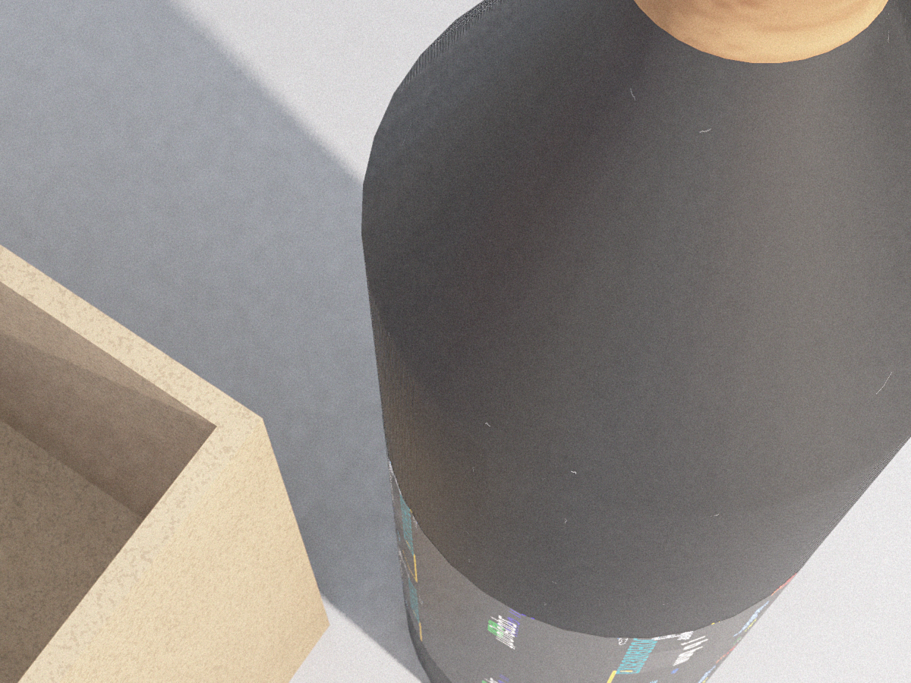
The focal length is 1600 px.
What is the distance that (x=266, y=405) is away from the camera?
459 millimetres

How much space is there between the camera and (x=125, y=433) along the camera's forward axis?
34.2 centimetres

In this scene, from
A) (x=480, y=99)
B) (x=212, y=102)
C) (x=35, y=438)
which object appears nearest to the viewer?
(x=480, y=99)

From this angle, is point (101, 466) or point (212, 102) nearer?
point (101, 466)

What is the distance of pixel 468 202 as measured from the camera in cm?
19.7

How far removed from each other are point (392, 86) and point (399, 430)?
265mm

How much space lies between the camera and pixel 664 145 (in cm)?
17.2

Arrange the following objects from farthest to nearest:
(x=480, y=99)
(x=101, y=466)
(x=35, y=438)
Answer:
(x=35, y=438)
(x=101, y=466)
(x=480, y=99)

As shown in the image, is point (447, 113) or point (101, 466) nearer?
point (447, 113)

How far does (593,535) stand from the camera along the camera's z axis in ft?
0.725

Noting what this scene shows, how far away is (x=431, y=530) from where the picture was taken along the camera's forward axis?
278 millimetres

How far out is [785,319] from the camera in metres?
0.187

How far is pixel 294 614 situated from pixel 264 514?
81mm

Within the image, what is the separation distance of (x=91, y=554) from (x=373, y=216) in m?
0.249

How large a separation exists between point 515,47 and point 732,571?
9.2 cm

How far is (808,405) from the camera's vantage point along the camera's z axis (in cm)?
19.7

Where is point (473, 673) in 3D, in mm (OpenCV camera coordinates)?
(4, 74, 357)

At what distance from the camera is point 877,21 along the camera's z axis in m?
0.163

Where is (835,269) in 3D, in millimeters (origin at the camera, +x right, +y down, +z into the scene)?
(44, -8, 184)

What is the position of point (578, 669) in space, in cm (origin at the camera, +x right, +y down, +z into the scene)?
(2.4, 6.3, 30.9)
